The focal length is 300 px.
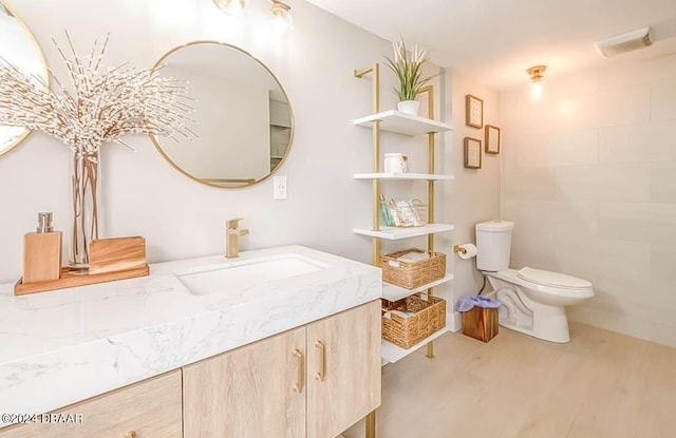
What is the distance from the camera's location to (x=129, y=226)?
115 centimetres

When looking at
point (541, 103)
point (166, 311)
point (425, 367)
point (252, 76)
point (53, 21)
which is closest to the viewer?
point (166, 311)

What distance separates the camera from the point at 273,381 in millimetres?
875

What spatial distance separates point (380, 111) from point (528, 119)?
1.79 m

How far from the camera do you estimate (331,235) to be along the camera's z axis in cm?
177

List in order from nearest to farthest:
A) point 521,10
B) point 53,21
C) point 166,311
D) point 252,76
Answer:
point 166,311
point 53,21
point 252,76
point 521,10

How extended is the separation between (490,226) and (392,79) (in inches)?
58.9

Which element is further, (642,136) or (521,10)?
(642,136)

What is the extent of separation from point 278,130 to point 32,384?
4.11 ft

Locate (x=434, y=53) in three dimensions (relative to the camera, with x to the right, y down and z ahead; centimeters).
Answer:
(70, -121, 220)

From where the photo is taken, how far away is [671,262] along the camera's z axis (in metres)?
2.26

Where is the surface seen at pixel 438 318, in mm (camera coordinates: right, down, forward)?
(625, 615, 1878)

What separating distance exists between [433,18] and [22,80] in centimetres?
189

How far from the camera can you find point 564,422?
1538 millimetres

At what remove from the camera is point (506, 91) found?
3.02 m

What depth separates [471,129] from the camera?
2.67 m

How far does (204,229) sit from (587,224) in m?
3.04

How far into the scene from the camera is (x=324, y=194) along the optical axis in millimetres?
1729

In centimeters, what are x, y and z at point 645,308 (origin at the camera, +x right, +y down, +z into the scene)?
(240, 70, 237)

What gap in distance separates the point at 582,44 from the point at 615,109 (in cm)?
74

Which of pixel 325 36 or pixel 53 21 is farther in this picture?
pixel 325 36

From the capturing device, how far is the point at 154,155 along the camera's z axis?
120 cm

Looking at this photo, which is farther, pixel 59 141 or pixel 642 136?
pixel 642 136
